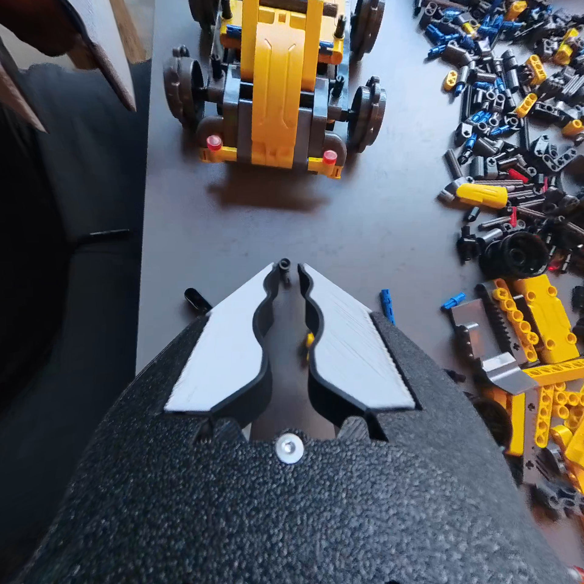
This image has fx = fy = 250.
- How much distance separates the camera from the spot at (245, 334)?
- 3.4in
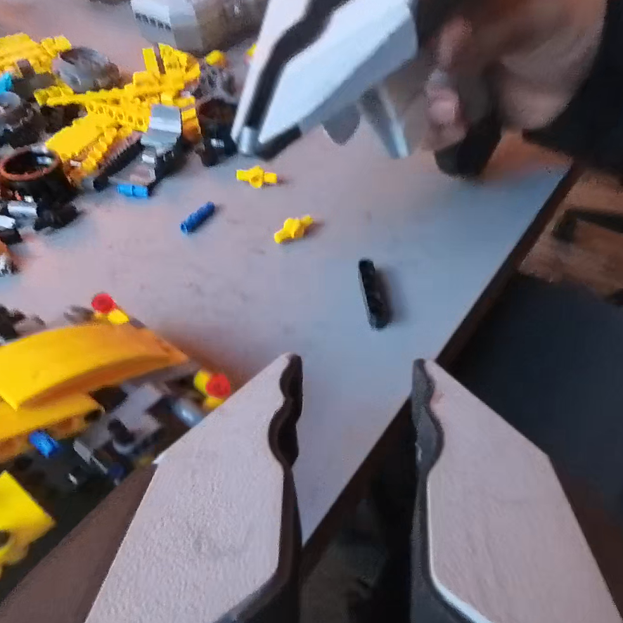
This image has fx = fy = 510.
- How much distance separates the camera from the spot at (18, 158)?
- 12.4in
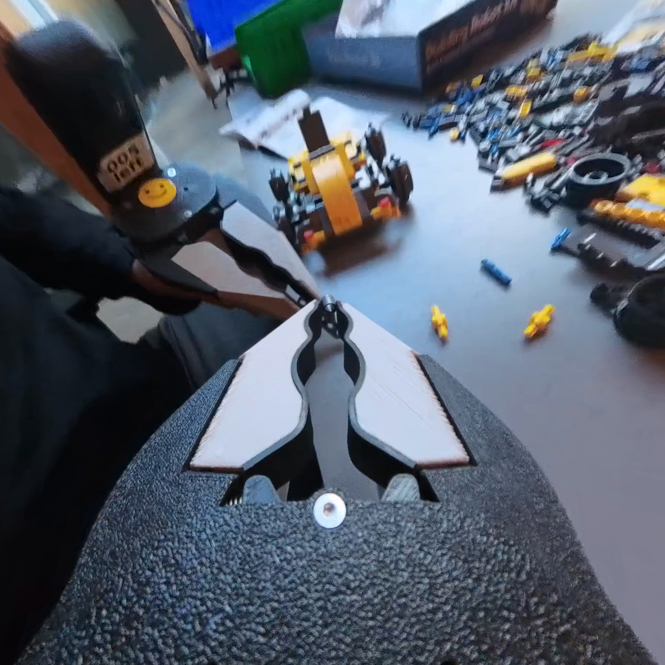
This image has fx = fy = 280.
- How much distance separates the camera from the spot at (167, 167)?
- 8.1in
